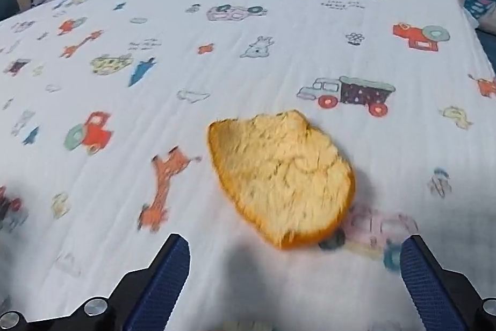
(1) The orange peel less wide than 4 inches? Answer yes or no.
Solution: Yes.
